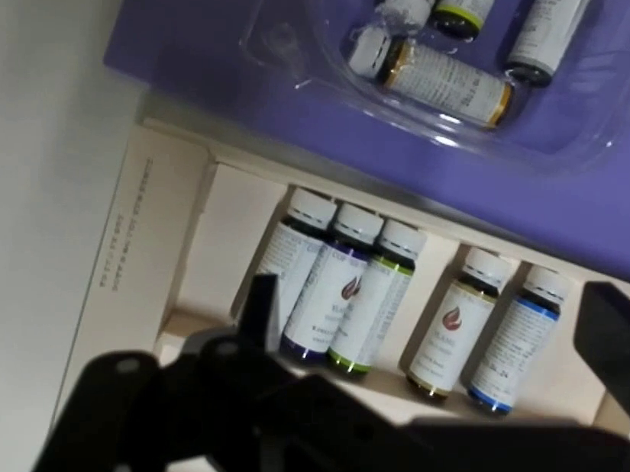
Does this frame include the bottles? True or false?
True.

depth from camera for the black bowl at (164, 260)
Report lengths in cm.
Black bowl not visible.

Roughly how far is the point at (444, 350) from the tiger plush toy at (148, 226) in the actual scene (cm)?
Not in the image.

Which sits in front relative to the camera, the point at (350, 434) or the point at (398, 370)?
The point at (350, 434).

